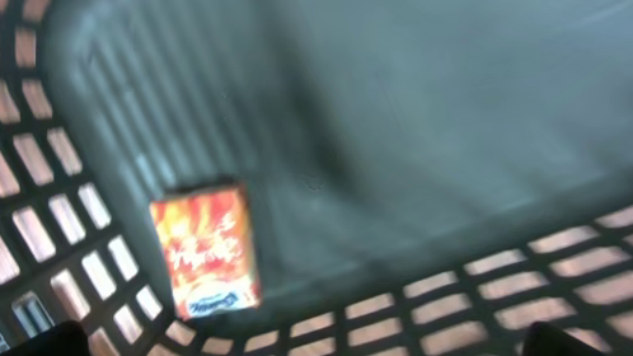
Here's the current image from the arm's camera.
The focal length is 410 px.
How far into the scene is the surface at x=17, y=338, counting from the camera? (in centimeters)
I'd say 16.5 centimeters.
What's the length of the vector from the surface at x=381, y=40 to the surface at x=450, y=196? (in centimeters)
I get 10.0 centimeters.
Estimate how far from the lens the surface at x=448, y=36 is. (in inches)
9.2 inches, roughly.
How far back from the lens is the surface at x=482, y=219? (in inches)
Somewhere near 9.9 inches.
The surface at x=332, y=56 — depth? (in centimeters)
I'd say 23.9 centimeters.
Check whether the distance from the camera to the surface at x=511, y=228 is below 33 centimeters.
yep
